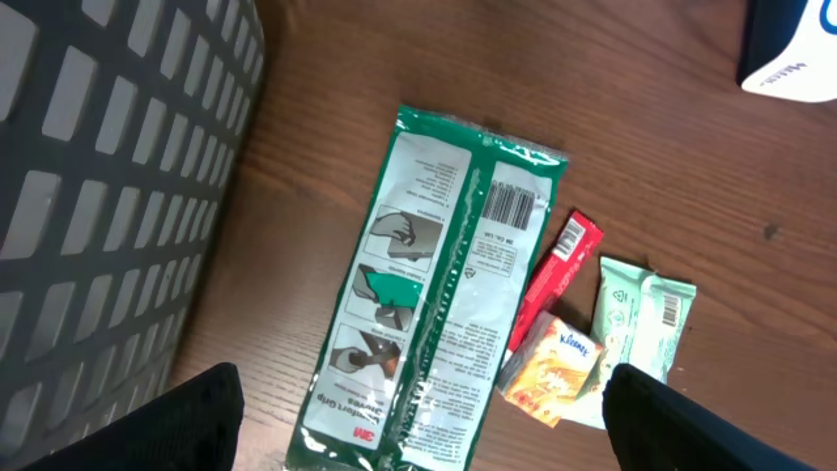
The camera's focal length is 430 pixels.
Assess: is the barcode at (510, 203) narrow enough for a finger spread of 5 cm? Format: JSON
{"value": true}
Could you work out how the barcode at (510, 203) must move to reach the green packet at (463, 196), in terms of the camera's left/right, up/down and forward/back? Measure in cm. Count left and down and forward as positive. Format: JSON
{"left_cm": 3.6, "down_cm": -0.5, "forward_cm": -0.2}
